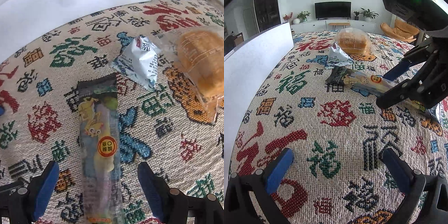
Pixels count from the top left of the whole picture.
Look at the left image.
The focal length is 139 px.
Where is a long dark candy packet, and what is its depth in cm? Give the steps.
Location: (98, 149)
Edge pixels: (82, 173), (120, 171)
Size in pixels = √((120 − 82)² + (173 − 171)²) = 38 px
Actual size ≈ 3.7 cm
Depth = focal length × actual size ÷ size in pixels = 139 × 3.7 ÷ 38 = 13.5 cm
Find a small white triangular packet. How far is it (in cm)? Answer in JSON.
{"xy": [139, 66], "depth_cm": 12.6}
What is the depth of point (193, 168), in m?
0.11
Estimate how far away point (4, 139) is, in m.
0.16
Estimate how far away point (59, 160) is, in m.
0.14
